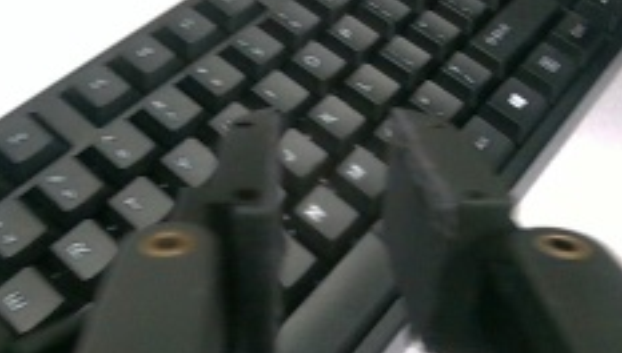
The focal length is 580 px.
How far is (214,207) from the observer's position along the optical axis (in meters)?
0.082

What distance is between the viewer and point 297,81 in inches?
7.66

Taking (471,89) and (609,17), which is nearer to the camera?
(471,89)

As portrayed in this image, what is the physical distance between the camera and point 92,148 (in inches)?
6.56

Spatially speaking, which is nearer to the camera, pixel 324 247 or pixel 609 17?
pixel 324 247

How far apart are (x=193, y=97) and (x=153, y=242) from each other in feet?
0.382

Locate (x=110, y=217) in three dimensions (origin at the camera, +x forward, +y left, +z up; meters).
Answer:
(0.156, 0.055, -0.011)

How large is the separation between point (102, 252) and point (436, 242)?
0.096 m

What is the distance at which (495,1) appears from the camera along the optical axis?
224 millimetres

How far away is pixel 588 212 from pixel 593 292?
0.139 m

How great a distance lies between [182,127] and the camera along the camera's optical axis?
174mm

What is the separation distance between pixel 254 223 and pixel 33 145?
110mm

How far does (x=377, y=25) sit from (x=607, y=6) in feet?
0.303

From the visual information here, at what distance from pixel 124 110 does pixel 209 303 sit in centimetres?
12.8

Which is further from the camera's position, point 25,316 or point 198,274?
point 25,316

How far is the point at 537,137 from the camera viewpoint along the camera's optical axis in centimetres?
19.3

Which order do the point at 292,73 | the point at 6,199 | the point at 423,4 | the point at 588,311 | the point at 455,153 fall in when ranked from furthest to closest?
the point at 423,4, the point at 292,73, the point at 6,199, the point at 455,153, the point at 588,311

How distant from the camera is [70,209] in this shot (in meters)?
0.153

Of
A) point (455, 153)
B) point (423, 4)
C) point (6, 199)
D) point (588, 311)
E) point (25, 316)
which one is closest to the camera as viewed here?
point (588, 311)

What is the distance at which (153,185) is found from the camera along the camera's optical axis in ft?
0.528

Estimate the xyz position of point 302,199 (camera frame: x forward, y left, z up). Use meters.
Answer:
(0.169, 0.002, -0.007)

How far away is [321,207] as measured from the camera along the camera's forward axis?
0.163 metres

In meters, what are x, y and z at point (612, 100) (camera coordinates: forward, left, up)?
(0.226, -0.115, 0.029)
